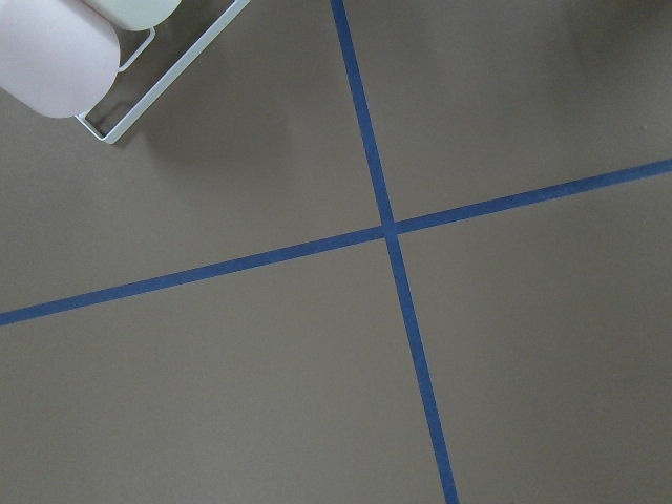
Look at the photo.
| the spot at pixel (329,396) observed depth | 38.2 cm |
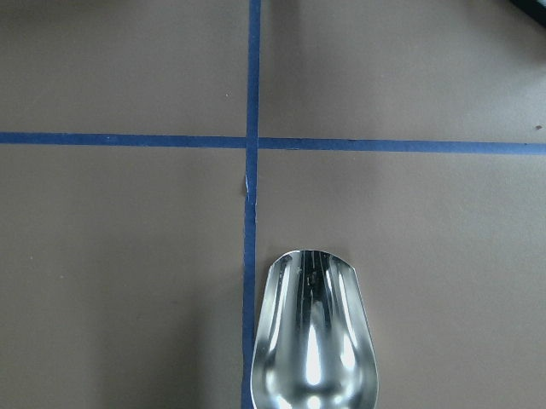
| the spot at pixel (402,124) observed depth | 34.9 cm |
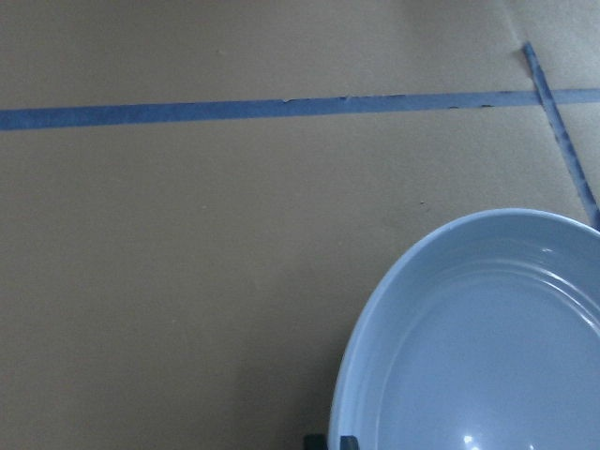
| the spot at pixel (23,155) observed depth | 19.6 cm |
